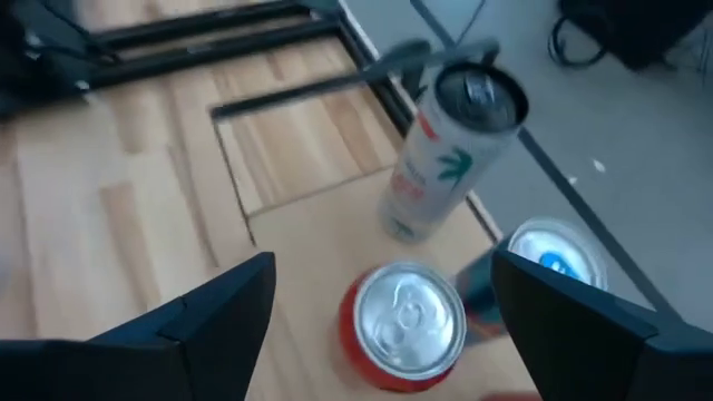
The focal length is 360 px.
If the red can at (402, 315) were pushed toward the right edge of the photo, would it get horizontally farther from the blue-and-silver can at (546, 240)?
no
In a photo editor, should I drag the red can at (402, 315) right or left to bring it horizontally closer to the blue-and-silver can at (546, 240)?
right
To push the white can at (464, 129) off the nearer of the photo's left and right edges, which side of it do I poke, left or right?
left
